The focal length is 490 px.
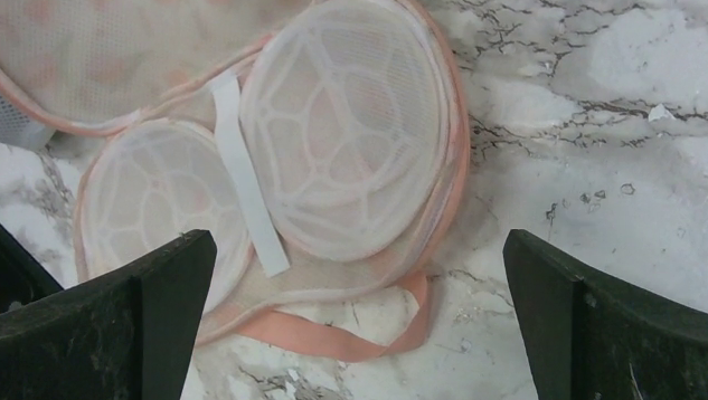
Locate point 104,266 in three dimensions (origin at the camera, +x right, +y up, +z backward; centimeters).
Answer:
(-18.4, -4.9, -36.8)

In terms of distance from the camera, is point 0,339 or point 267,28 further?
point 267,28

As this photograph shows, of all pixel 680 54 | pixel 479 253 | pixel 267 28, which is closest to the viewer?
pixel 680 54

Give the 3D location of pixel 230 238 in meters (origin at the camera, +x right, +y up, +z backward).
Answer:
(-0.082, -0.026, -0.331)

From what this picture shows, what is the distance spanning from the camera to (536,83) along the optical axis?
0.786ft

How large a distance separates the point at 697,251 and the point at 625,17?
0.113m

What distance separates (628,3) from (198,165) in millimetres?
278

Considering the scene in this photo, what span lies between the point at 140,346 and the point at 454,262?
7.26 inches

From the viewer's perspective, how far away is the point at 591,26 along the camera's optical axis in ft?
0.741

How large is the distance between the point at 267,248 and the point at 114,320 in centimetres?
21.3

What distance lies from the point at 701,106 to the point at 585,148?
51 millimetres

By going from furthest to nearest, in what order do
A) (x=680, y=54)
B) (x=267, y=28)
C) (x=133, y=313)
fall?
(x=267, y=28) → (x=680, y=54) → (x=133, y=313)

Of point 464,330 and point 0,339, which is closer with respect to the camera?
point 0,339

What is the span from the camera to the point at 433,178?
22.9 cm

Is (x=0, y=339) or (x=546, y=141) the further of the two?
(x=546, y=141)

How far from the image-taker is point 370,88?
0.277 metres

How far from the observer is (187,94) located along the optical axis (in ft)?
1.165

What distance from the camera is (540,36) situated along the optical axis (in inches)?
9.38

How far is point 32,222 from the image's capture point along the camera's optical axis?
47.1 cm

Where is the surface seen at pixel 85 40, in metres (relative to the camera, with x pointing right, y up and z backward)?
(-0.195, 0.116, -0.355)

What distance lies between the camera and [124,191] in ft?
1.210

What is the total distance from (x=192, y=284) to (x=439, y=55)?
0.509 feet

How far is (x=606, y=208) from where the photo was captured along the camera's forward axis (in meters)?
0.223
